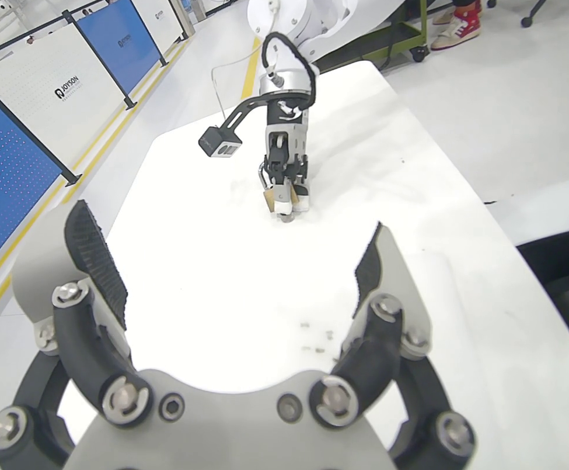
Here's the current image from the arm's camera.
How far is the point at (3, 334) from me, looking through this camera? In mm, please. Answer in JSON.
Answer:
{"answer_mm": 1224}
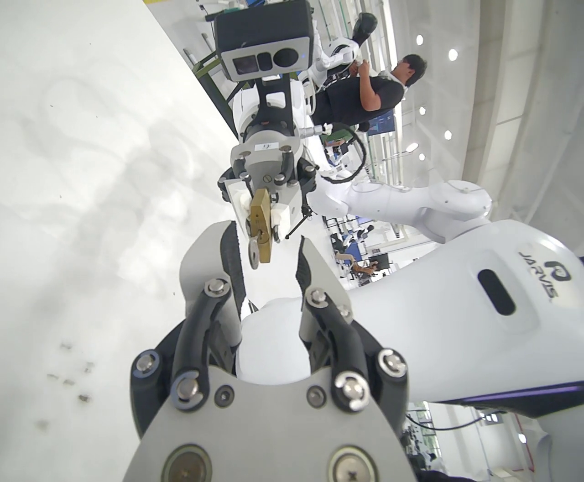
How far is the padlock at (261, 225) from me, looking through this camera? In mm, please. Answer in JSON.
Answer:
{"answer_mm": 145}
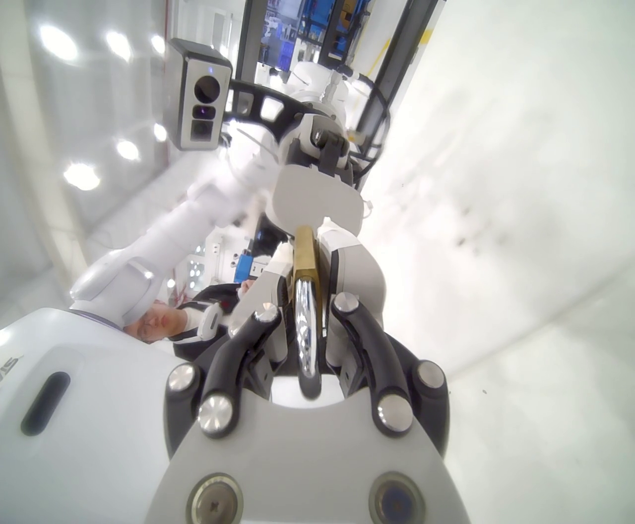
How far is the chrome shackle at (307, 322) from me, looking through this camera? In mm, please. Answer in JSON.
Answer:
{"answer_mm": 88}
